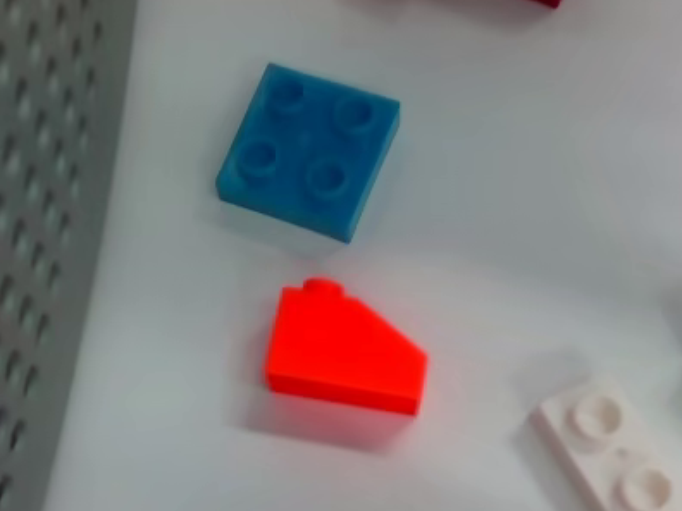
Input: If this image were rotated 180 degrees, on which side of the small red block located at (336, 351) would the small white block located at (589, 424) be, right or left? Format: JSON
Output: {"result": "left"}
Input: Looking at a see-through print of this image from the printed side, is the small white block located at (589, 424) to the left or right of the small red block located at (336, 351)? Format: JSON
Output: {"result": "right"}
